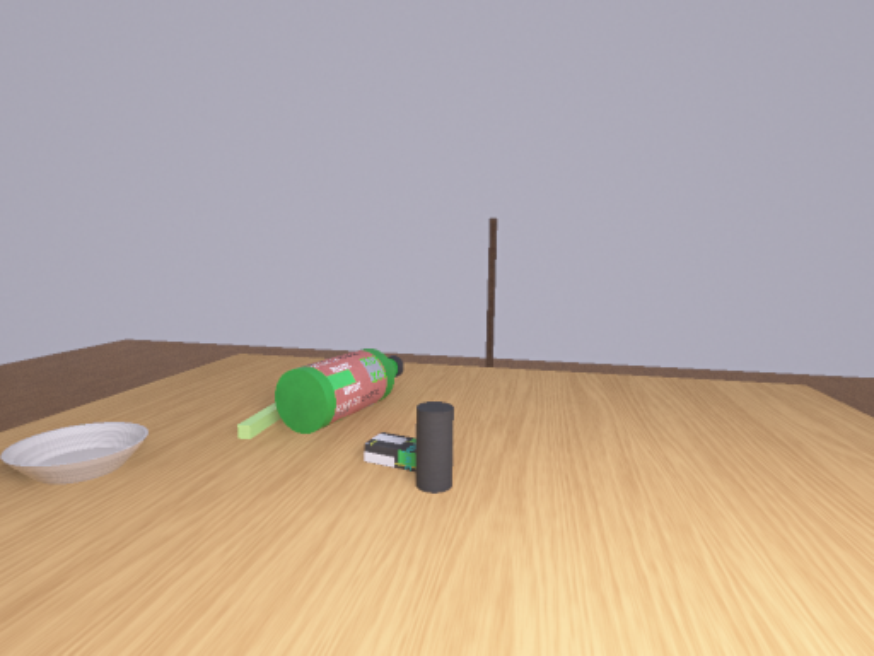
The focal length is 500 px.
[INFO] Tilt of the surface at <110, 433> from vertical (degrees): 39 degrees
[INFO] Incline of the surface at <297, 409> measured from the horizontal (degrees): 90 degrees
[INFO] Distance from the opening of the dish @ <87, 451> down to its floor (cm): 1.9 centimetres
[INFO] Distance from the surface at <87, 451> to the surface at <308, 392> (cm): 20.0 centimetres
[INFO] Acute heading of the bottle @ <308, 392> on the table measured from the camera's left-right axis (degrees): 64 degrees
